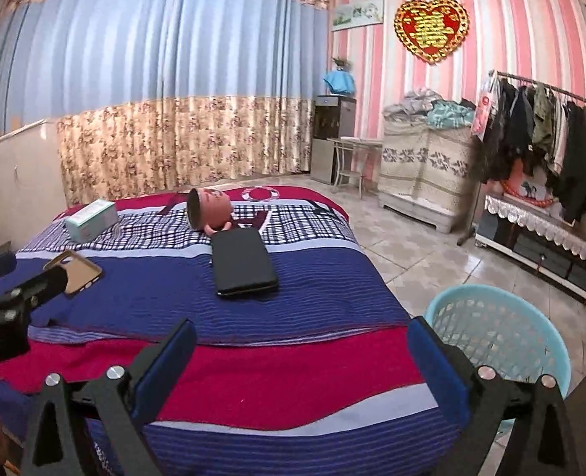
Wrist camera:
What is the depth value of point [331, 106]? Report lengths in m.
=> 2.592 m
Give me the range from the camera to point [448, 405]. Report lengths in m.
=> 0.061 m
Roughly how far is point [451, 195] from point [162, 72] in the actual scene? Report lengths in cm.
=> 267.2 cm
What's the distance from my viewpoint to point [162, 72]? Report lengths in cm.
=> 179.5 cm
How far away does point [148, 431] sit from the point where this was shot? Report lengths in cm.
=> 13.7 cm
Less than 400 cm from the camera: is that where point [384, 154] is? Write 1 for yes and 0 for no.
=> 1
